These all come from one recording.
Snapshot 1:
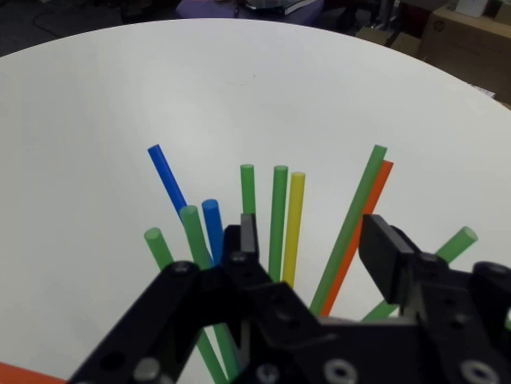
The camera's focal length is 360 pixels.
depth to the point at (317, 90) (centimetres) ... 66.4
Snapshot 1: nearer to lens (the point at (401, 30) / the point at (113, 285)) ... point at (113, 285)
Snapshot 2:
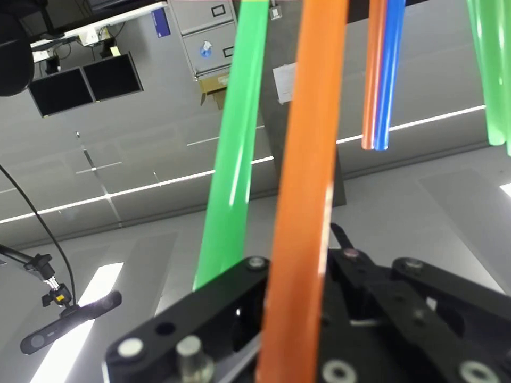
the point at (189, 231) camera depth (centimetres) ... 369.6
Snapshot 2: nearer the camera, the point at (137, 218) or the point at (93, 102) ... point at (93, 102)
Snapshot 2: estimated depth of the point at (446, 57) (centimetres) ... 339.7
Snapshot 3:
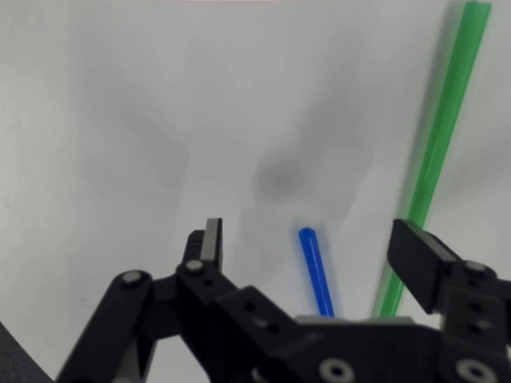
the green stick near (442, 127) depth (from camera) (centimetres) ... 15.7
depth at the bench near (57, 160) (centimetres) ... 16.7
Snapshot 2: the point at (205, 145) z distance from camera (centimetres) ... 380.9
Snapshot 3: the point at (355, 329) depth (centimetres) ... 8.7
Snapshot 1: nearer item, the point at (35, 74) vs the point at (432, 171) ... point at (432, 171)
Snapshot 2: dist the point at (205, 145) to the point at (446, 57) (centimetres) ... 239.7
